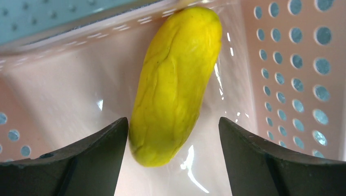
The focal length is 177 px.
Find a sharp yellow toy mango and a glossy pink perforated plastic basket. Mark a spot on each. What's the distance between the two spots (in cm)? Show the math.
Sharp yellow toy mango: at (175, 81), depth ≈ 10.3 cm
Glossy pink perforated plastic basket: at (285, 81), depth ≈ 11.2 cm
Offset in the image plane ≈ 7.0 cm
Depth offset = 11.2 - 10.3 = 0.9 cm
Total distance = sqrt(offset in the image plane^2 + depth offset^2) = sqrt(7.0^2 + 0.9^2) = 7.1 cm
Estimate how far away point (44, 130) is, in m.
0.15
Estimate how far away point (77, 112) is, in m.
0.15
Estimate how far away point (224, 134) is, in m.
0.13
